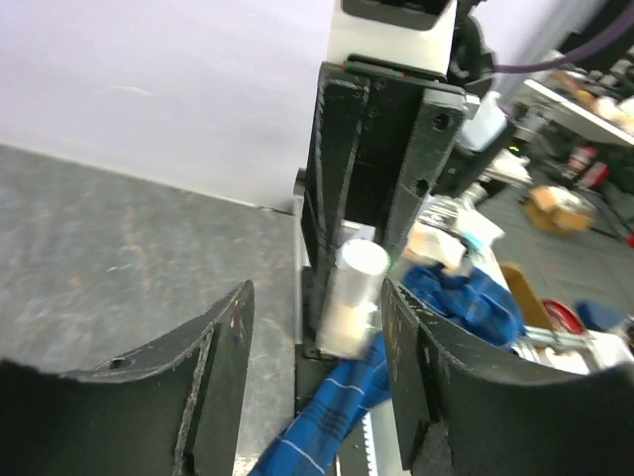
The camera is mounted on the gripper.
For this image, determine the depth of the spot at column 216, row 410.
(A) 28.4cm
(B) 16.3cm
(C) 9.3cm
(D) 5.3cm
C
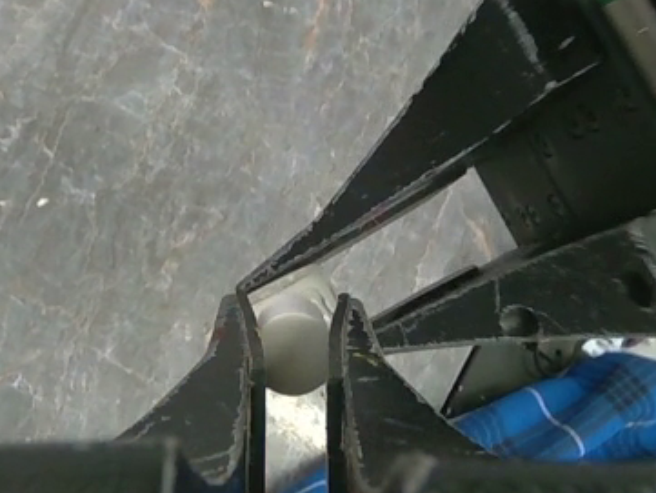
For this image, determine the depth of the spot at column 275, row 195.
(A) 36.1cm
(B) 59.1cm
B
